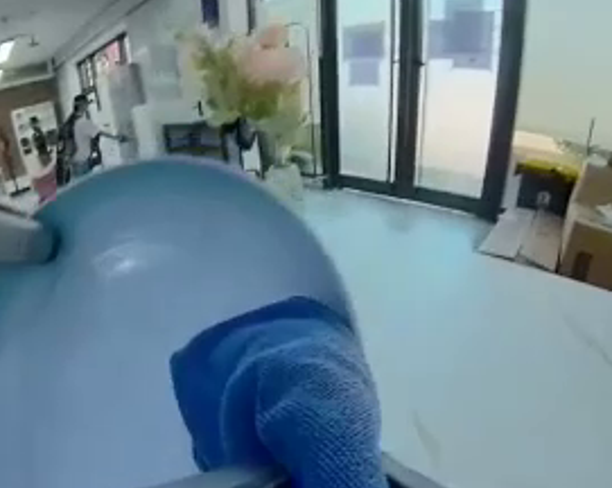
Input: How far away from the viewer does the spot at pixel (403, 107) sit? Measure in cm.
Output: 262.2 centimetres
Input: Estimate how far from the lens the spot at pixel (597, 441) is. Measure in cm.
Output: 18.1 centimetres
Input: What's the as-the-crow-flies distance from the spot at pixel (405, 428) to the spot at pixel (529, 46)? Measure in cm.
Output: 262.6 centimetres
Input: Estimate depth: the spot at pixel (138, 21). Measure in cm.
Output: 404.5 centimetres
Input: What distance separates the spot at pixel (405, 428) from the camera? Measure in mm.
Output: 228 millimetres
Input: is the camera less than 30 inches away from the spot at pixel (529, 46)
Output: No
